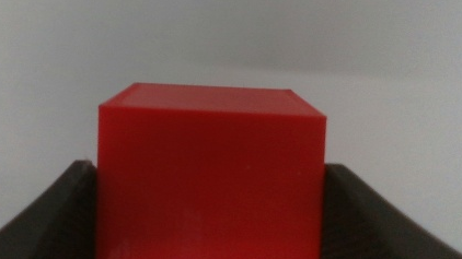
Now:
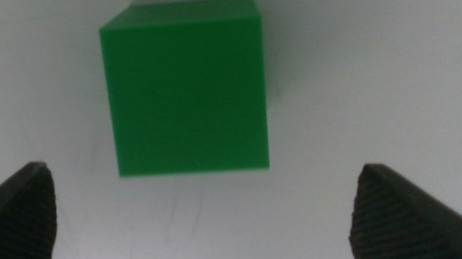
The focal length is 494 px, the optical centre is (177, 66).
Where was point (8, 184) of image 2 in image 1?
on the gripper
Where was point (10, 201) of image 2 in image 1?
on the gripper
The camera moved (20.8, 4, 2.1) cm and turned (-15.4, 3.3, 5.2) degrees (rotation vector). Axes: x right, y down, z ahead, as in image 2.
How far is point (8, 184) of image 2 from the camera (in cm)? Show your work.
Same point in image 1: it moves with the camera, so can't triangulate
Estimated depth: about 10.3 cm
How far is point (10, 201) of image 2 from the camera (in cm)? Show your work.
Same point in image 1: it moves with the camera, so can't triangulate
Estimated depth: about 9.4 cm
